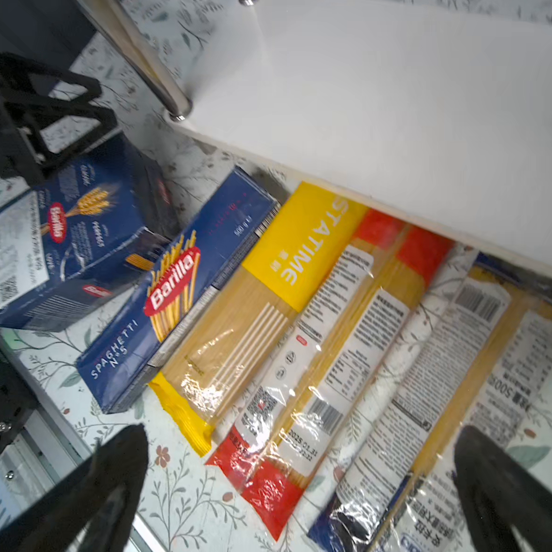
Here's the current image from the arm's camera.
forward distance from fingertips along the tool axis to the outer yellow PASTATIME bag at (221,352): 17.6 centimetres.
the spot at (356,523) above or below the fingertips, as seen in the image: Below.
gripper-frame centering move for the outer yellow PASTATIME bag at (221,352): 7.4 centimetres to the left, 12.1 centimetres down.
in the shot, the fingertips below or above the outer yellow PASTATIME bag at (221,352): Below.
